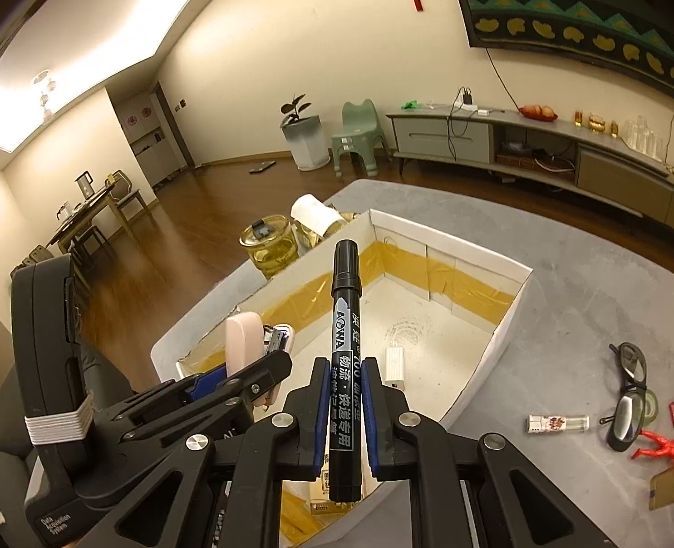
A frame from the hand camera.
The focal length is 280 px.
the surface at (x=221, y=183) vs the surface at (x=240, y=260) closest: the surface at (x=240, y=260)
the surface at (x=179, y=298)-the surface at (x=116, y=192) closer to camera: the surface at (x=179, y=298)
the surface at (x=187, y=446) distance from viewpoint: 0.2 feet
